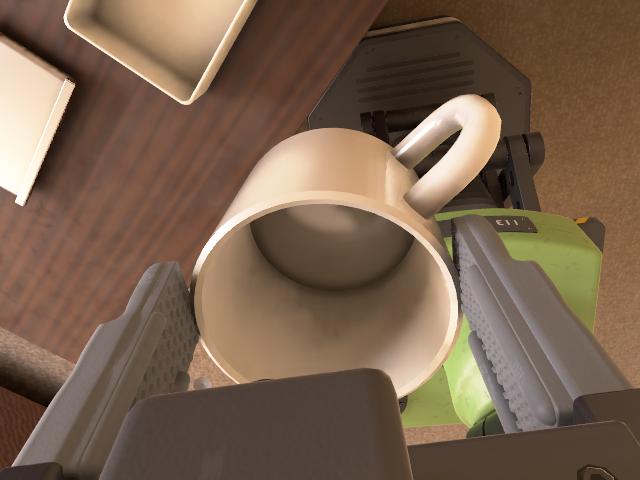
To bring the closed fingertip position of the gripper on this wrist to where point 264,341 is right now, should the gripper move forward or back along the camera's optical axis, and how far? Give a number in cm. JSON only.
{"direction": "forward", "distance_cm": 3.3}

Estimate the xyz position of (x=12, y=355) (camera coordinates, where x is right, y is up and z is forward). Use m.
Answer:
(-1.237, -0.465, 1.940)

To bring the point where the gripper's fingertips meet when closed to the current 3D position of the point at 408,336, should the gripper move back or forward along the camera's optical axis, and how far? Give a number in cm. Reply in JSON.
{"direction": "forward", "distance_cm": 2.6}

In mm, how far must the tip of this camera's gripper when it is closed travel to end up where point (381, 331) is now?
56

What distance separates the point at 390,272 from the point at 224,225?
0.108m

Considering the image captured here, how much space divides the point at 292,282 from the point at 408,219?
0.350 ft

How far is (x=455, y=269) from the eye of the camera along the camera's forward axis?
144 mm

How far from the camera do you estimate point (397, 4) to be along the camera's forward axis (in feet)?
4.096

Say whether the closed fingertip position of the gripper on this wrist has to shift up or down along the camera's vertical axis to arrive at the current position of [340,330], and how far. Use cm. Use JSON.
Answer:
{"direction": "down", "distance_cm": 2.8}

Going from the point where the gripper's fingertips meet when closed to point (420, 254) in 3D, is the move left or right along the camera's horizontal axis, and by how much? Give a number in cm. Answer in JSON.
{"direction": "right", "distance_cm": 4.3}

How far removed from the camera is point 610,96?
4.358 feet

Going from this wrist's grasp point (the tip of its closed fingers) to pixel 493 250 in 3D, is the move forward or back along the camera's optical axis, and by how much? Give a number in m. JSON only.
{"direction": "back", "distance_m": 0.031}

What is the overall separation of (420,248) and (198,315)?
0.322 ft

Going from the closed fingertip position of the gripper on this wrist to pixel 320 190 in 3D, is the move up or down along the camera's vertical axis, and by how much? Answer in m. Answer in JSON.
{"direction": "up", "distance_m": 0.025}

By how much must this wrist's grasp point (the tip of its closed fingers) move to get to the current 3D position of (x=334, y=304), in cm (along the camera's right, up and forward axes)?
(0.7, -1.9, 6.8)

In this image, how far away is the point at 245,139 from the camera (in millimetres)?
572

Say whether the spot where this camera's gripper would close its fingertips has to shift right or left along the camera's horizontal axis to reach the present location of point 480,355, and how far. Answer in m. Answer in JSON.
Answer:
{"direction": "right", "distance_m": 0.043}

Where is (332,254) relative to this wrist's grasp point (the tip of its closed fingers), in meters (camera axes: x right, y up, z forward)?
(0.006, 0.005, 0.068)

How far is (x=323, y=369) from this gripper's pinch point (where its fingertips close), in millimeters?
51

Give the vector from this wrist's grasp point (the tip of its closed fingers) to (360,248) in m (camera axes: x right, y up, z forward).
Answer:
(0.019, 0.008, 0.065)
